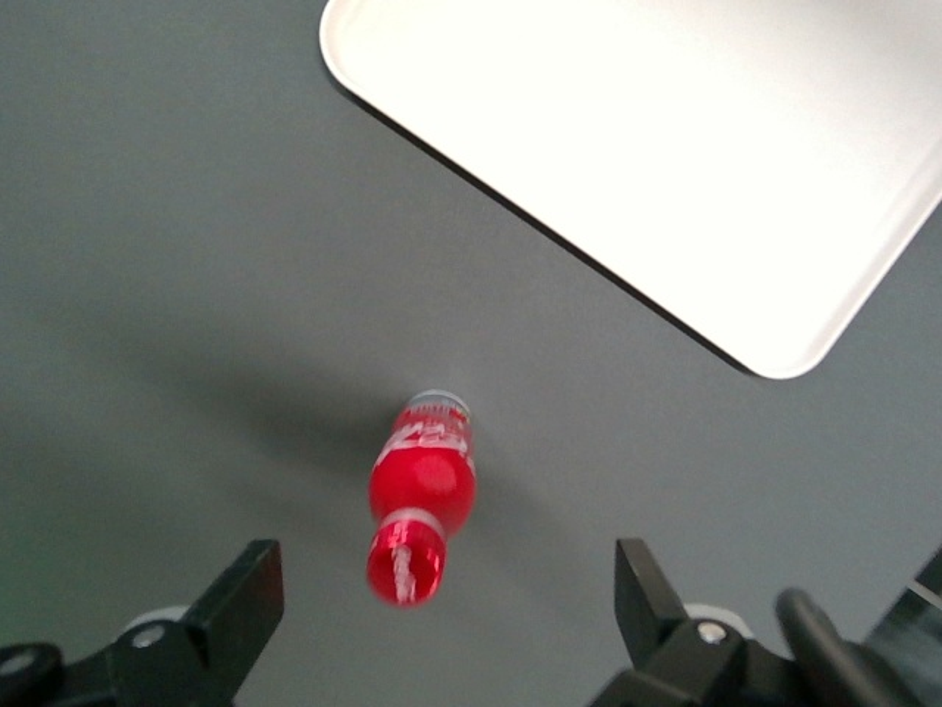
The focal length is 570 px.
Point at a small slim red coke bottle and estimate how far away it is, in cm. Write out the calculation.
Location: (423, 470)
Edges: (369, 496), (472, 500)
Size in the image = sqrt((472 - 369)^2 + (500 - 496)^2) = 103 px
Real size ≈ 4.4 cm
Distance = focal length * real size / size in the image = 570 * 4.4 / 103 = 24.3 cm
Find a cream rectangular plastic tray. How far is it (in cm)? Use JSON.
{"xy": [738, 153], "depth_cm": 34.2}
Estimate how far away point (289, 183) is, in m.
0.338
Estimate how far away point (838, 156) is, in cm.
34.4
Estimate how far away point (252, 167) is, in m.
0.336
